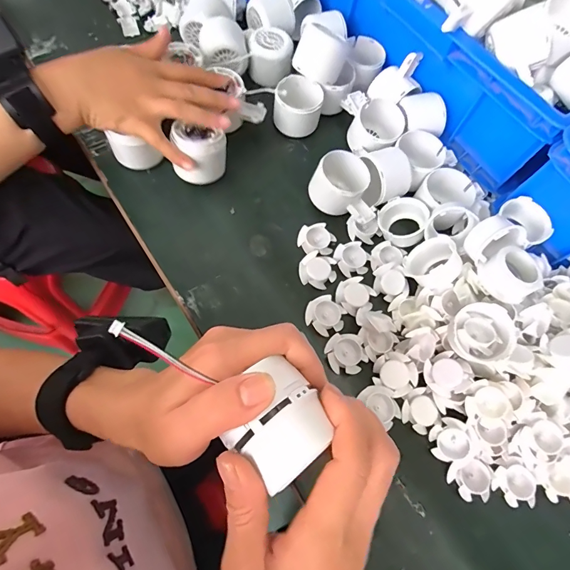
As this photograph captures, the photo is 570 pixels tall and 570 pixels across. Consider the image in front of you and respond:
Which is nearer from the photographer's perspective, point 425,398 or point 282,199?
point 425,398

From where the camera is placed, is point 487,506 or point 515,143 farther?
point 515,143

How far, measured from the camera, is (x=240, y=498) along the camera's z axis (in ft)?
0.574

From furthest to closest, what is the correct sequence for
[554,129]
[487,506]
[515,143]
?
[515,143], [554,129], [487,506]

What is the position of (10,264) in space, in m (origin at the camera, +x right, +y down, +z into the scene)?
(-0.449, -0.033, 0.610)

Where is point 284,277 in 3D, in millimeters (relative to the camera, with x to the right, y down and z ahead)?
(0, -8, 397)

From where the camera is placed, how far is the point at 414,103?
0.464 metres

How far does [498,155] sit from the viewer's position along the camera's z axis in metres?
0.438

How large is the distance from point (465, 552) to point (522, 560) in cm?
5.0

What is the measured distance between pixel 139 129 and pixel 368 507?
0.389 m

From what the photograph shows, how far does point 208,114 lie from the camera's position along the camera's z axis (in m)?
0.391

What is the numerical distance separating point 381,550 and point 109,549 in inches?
8.52

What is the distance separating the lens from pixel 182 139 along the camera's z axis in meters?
0.382

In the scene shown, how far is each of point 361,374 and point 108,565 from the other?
0.797 ft

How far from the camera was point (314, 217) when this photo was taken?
0.434m

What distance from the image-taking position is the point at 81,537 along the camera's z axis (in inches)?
8.15

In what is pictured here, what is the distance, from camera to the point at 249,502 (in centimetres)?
17.6

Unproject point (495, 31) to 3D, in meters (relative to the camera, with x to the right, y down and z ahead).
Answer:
(0.223, -0.270, 0.396)

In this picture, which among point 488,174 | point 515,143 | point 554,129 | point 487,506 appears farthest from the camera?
point 488,174

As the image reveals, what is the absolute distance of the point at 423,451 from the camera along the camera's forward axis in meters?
0.348

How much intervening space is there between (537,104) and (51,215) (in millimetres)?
668

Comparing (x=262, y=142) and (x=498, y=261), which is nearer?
(x=498, y=261)

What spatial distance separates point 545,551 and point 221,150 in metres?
0.486
